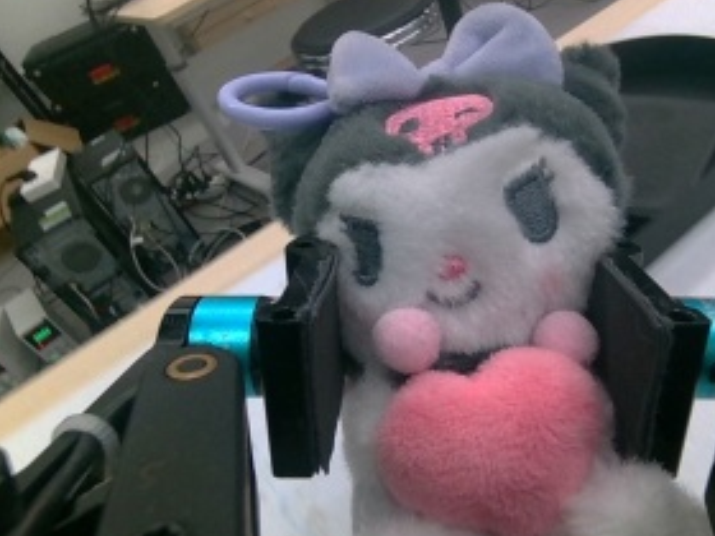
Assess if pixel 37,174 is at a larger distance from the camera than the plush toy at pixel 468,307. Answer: yes
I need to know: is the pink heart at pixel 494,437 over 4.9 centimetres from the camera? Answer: yes
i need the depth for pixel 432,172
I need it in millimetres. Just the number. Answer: 103
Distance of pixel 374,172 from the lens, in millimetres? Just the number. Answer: 109
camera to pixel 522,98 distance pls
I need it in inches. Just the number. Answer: 4.4
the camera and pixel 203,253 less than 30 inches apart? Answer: no
